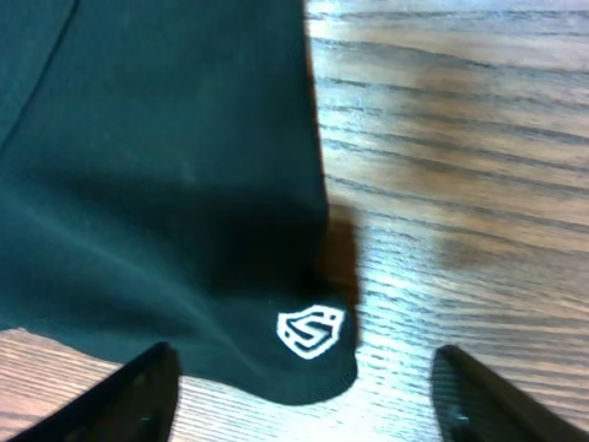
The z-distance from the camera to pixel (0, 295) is 15 centimeters.
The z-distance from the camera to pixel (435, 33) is 9 centimeters.
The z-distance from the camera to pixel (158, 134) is 11 centimeters.
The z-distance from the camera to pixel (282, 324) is 12 centimeters.
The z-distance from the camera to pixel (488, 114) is 10 centimeters.
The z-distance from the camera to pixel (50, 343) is 17 centimeters.
